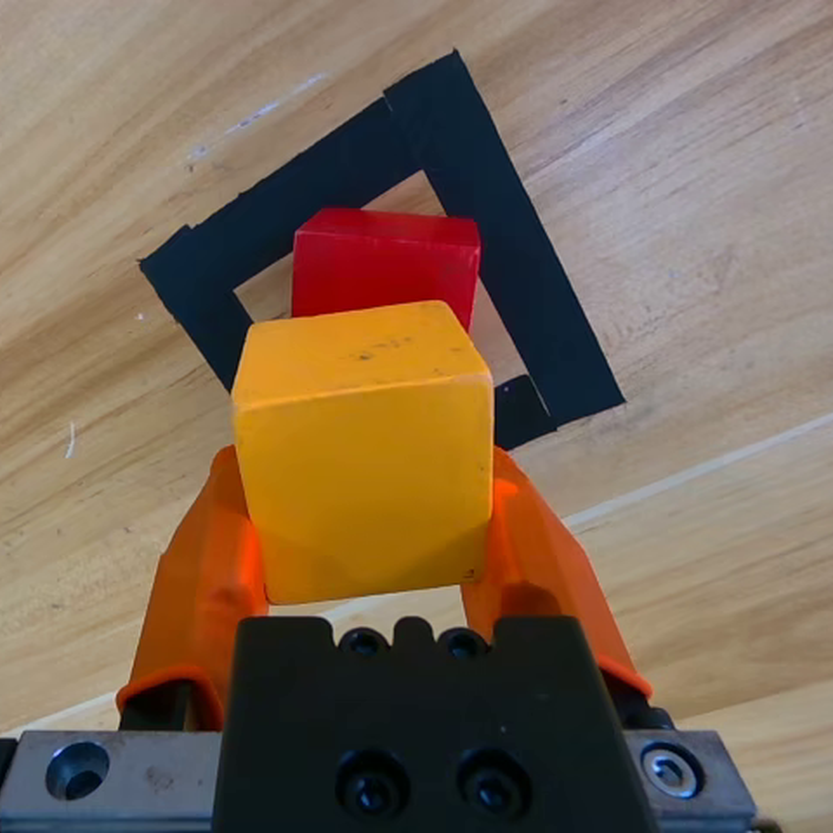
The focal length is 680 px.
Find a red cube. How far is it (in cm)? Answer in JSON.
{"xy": [356, 259], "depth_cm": 14.5}
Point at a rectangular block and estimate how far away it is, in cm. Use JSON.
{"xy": [363, 408], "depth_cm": 10.8}
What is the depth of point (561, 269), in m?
0.178
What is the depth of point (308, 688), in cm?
7.4
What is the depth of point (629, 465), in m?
0.198
